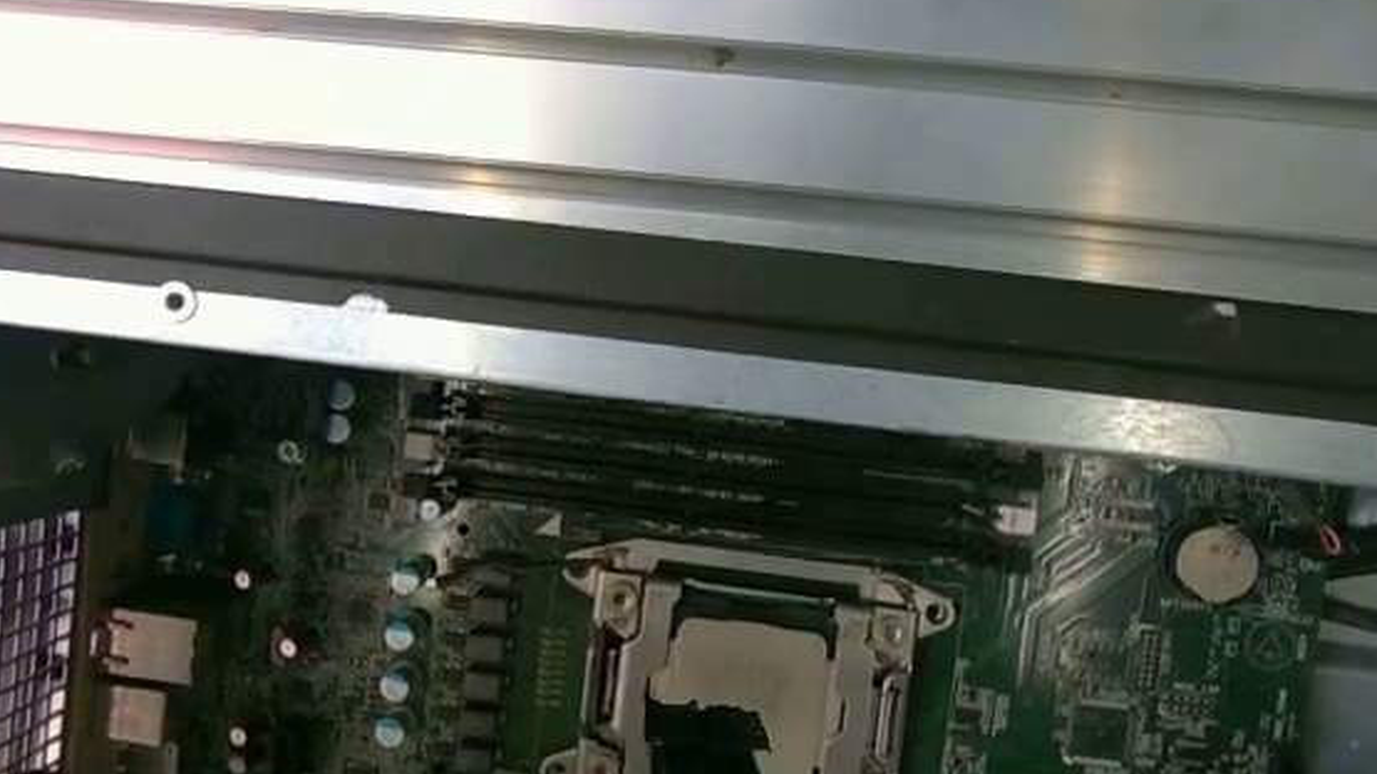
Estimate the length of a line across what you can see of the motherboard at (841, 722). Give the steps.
Real size ≈ 30.9 cm
Endpoints: (93, 648), (1295, 768)
Size in the image = √((1295 - 93)² + (768 - 648)²) = 1208 px
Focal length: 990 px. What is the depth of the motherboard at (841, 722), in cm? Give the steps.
Distance = focal length × real size / size in the image = 990 × 30.9 / 1208 = 25.3 cm
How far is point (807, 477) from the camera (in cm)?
25.9
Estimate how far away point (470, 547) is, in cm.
26.8
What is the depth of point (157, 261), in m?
0.12
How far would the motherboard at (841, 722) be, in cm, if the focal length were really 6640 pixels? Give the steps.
Distance = focal length × real size / size in the image = 6640 × 30.9 / 1208 = 169.8 cm
